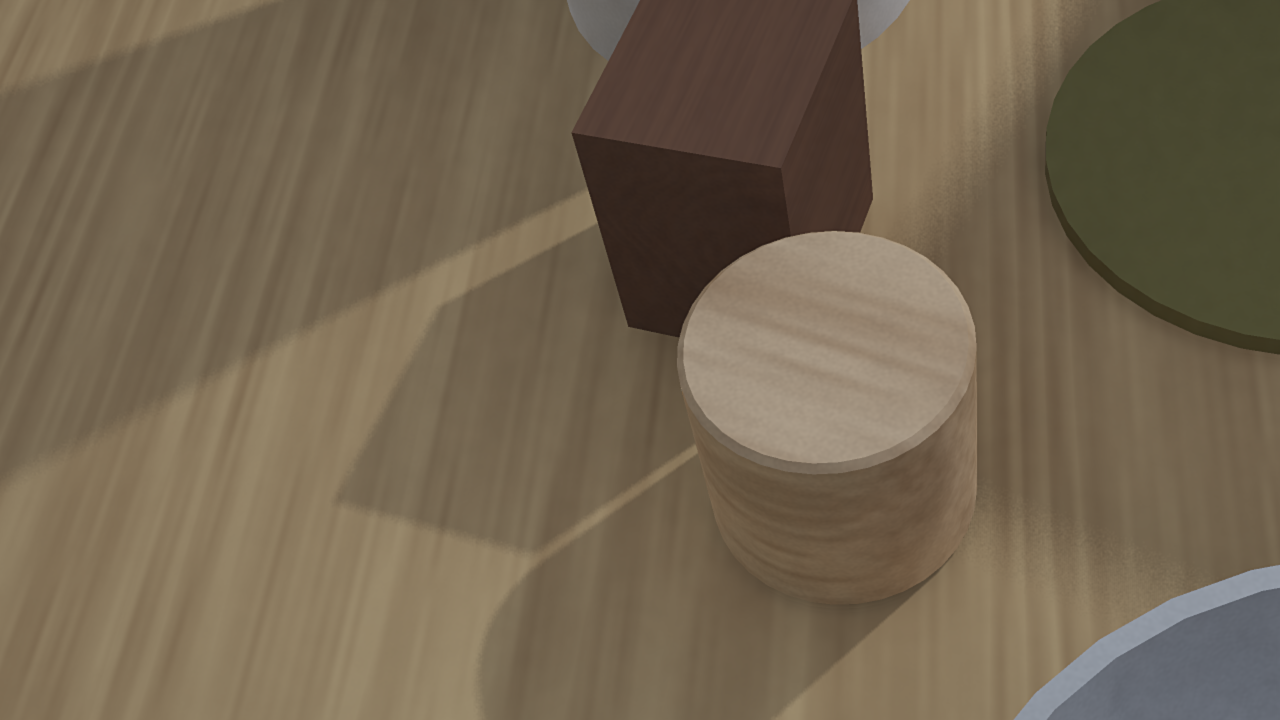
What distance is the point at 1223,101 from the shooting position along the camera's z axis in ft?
0.960

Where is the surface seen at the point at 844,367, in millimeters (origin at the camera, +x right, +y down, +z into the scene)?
(29, 1, 228)

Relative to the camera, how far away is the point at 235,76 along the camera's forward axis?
348 millimetres

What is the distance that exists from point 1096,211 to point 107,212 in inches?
7.66

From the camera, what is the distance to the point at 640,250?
0.885ft

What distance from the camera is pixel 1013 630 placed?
24.5cm

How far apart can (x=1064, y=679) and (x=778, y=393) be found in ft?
0.184

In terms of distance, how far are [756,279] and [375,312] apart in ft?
0.302

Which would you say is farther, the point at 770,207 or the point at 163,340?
the point at 163,340

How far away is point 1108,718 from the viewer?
0.663 feet

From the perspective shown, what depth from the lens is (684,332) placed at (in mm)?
237

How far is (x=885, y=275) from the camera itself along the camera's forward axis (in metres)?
0.236

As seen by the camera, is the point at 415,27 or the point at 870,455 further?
the point at 415,27

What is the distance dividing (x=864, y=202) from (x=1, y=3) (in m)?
0.214

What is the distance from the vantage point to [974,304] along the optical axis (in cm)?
28.1

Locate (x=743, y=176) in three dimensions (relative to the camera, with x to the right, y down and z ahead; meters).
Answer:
(0.016, -0.028, 0.244)

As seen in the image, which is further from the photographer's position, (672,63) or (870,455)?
(672,63)

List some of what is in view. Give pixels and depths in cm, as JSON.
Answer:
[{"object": "block", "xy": [722, 141], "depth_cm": 24.4}]
